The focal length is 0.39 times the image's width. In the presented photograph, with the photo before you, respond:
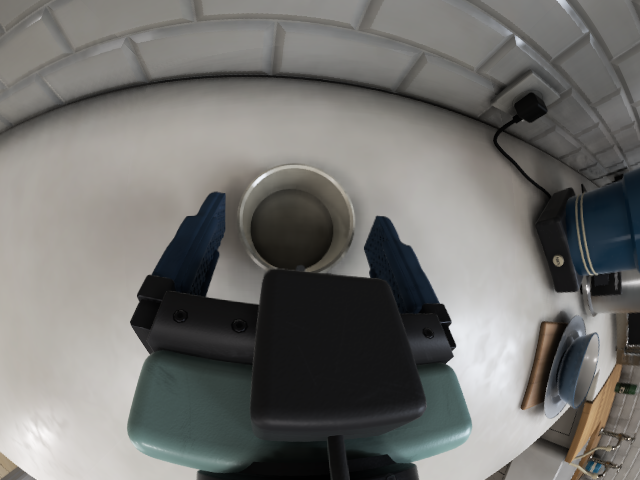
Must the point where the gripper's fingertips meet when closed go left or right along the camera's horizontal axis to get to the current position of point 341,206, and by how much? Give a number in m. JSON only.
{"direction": "right", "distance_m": 0.029}

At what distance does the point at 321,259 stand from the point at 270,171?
8.2 centimetres

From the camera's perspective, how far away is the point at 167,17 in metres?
0.127

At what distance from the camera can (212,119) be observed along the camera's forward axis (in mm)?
215

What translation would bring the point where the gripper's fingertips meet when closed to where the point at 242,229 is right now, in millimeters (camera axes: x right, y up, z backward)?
(-39, -4, -4)

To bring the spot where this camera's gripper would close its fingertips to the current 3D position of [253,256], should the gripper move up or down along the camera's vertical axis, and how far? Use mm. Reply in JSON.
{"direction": "down", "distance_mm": 22}

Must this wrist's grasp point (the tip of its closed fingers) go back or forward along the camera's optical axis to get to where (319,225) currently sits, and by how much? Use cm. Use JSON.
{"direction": "forward", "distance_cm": 5.4}

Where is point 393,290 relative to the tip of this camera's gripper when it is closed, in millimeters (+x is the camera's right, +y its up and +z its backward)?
(50, -37, 36)

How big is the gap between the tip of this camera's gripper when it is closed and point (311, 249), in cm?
5.3

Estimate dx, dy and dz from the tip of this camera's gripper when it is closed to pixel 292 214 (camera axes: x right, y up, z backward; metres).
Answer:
(-0.010, 0.010, -0.050)

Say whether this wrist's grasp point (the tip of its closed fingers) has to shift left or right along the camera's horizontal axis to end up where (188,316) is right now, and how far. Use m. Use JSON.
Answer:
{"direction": "left", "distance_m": 0.025}

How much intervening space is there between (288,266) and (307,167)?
80mm

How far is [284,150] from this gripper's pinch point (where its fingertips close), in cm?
10.2

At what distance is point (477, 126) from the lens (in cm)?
29.6

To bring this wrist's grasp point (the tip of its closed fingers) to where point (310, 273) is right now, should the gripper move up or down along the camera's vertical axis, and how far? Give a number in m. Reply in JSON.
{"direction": "down", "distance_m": 0.019}

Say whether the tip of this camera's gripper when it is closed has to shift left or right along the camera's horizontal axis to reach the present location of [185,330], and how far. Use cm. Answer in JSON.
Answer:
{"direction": "left", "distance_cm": 2.4}

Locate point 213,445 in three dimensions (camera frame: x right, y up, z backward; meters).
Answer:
(-0.023, -0.044, -0.037)

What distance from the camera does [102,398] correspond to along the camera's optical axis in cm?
14.6

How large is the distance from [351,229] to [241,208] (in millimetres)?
79

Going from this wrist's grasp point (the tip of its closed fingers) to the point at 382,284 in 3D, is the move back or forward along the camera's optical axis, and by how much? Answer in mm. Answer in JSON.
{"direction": "back", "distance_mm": 99}
